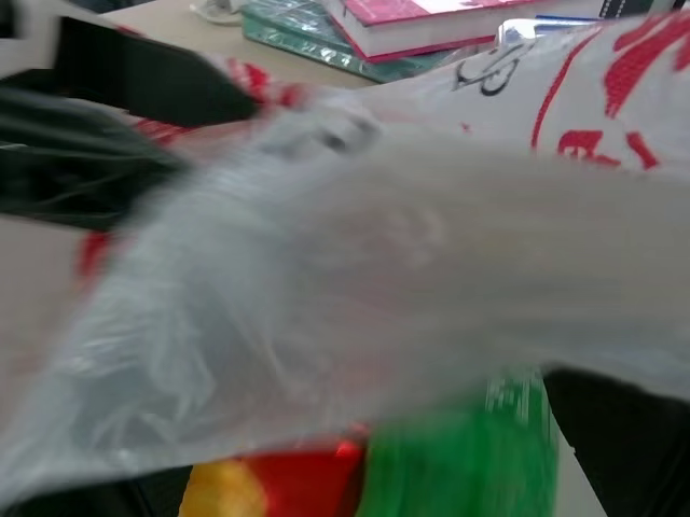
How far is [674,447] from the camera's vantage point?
0.188ft

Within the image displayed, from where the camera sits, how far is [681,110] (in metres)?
0.136

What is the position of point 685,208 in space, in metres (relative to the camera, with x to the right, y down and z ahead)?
(0.105, -0.015, 0.128)

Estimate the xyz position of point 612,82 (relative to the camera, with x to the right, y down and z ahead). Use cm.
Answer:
(9.3, -6.0, 14.2)

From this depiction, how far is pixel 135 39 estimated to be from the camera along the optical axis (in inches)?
5.29

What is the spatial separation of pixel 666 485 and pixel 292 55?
0.485 metres

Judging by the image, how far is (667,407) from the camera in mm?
60

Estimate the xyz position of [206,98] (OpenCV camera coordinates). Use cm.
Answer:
(-4.6, -5.5, 14.6)

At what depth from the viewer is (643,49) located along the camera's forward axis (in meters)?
0.140

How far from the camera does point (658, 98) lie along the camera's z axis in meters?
0.138

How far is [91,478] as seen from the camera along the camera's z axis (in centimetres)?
8.1

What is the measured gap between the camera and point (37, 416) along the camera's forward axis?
0.088m

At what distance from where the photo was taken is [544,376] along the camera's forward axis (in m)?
0.086

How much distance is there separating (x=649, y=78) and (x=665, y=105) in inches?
0.41
